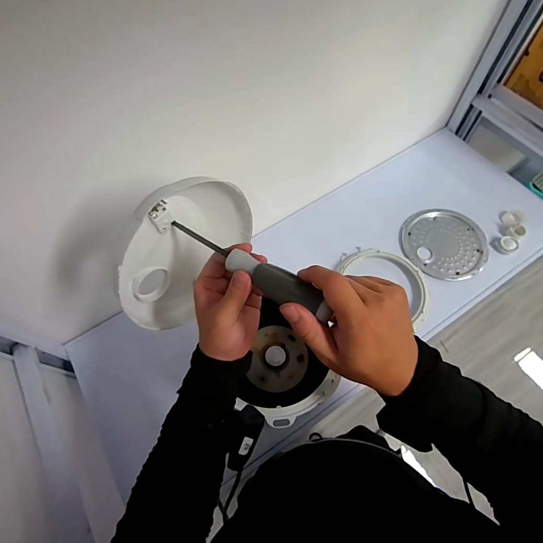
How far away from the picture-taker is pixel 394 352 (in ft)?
0.902

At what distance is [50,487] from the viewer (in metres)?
0.501

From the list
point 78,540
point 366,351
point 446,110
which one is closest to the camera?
point 366,351

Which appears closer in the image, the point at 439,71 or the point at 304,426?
the point at 304,426

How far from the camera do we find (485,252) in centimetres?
74.2

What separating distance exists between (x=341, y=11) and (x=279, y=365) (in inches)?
26.05

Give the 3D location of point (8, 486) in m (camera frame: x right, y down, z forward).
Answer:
(-0.351, 0.286, 0.440)

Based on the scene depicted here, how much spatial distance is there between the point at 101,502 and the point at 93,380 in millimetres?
211

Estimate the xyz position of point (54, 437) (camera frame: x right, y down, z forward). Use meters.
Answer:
(-0.354, 0.271, 0.540)

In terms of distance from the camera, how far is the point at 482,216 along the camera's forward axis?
80.0cm

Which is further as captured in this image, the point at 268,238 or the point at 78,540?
the point at 268,238

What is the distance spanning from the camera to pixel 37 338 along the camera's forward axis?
61.3 cm

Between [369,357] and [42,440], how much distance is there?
55.6cm

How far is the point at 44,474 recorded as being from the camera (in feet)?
1.660

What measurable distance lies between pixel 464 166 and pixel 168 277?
845mm

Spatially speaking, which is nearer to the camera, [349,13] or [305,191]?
[349,13]

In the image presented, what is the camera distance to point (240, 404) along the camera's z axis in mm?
418

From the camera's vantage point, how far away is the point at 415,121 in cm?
83.9

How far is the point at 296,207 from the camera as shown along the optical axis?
0.802m

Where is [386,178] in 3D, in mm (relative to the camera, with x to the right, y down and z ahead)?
(295, -237, 846)

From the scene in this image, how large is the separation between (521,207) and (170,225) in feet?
3.048

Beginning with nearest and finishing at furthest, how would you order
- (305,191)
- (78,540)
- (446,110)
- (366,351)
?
1. (366,351)
2. (78,540)
3. (305,191)
4. (446,110)

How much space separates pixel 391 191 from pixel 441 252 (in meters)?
0.195
